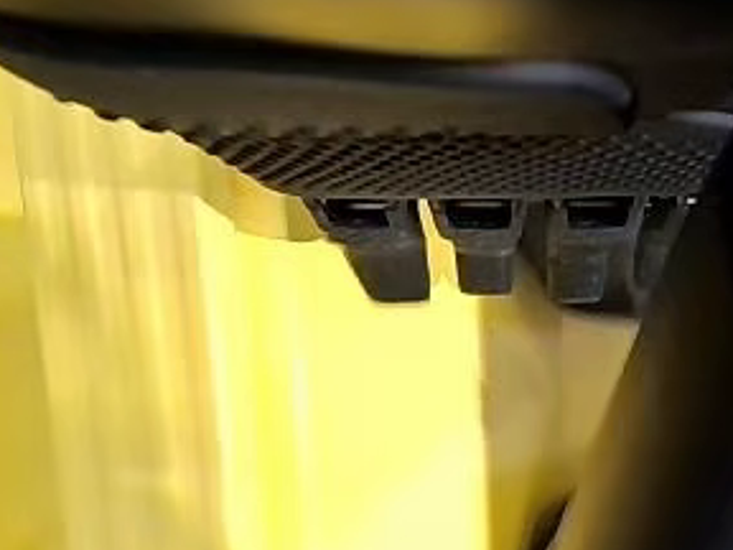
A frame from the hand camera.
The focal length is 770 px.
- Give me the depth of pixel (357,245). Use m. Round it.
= 0.13
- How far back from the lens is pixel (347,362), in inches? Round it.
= 6
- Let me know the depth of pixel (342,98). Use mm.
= 64
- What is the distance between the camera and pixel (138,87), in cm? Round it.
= 7
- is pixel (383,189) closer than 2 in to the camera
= no
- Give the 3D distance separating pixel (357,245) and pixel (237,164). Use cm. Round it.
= 4
